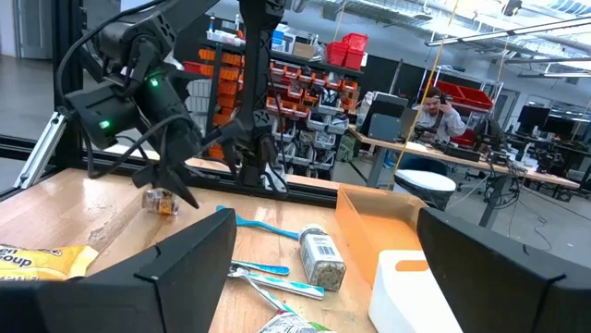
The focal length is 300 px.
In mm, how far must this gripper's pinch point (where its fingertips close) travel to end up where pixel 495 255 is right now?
54

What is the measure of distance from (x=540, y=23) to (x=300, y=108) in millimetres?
4037

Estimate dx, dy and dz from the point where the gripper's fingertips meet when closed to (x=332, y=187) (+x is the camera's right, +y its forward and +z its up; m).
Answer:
(0.080, 0.642, -0.030)

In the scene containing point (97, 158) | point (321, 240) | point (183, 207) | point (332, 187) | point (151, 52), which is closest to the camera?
point (151, 52)

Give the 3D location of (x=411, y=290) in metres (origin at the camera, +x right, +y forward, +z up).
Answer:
(0.148, 0.384, -0.159)

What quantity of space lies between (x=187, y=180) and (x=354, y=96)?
74.00 inches

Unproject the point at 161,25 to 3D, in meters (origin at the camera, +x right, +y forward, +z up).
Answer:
(-0.178, 0.388, 0.187)

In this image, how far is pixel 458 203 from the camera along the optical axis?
3450 mm

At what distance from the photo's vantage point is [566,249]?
2841 millimetres

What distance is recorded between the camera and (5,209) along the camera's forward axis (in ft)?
1.372

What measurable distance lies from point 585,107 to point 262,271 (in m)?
6.022

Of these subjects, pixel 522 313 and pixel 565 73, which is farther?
pixel 565 73

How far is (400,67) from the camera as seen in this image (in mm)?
4175

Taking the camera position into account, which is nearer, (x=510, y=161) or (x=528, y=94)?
(x=510, y=161)

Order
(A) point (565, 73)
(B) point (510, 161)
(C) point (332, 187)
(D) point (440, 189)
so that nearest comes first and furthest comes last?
1. (C) point (332, 187)
2. (D) point (440, 189)
3. (B) point (510, 161)
4. (A) point (565, 73)

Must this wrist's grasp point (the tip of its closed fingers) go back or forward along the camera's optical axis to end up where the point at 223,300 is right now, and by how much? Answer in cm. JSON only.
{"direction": "forward", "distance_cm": 23.6}

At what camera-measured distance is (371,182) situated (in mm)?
2676

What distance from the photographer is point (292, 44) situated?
216.2cm

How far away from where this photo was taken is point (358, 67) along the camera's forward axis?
211.7 cm

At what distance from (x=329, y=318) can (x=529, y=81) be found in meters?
5.595

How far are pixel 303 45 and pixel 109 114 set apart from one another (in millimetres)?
1979

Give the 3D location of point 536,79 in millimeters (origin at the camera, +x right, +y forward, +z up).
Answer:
(3629, 4451, 1343)

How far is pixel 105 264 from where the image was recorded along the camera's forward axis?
36.0 cm

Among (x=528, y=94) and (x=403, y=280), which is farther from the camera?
(x=528, y=94)

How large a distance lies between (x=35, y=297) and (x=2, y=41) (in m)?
6.684

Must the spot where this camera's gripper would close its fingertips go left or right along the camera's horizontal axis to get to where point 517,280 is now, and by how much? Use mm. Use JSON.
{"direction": "right", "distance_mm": 37}

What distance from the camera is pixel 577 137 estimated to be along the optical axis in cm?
414.3
